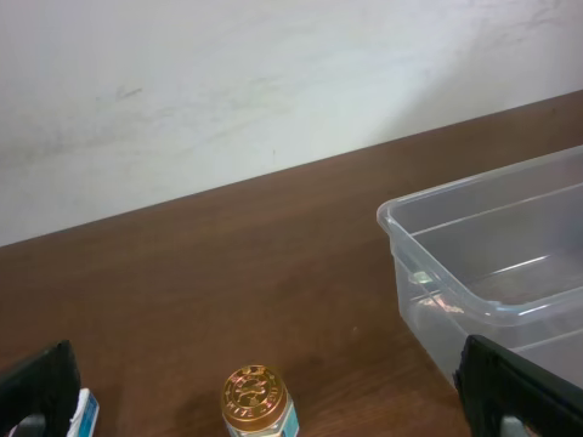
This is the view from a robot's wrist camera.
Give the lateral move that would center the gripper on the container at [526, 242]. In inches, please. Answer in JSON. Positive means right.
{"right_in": 8.6}
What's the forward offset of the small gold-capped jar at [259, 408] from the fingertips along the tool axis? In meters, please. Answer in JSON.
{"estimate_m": 0.078}
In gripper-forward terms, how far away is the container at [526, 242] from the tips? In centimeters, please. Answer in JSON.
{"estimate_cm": 22.5}
